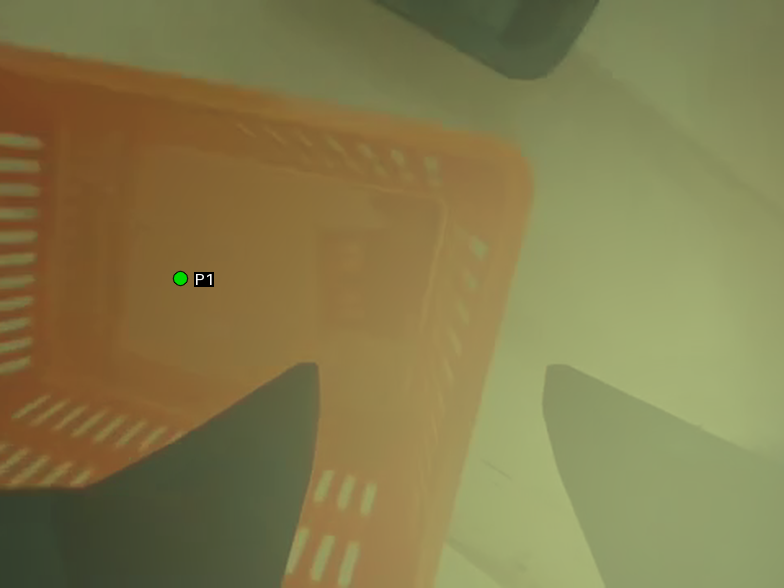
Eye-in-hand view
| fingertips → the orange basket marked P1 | 10 centimetres |
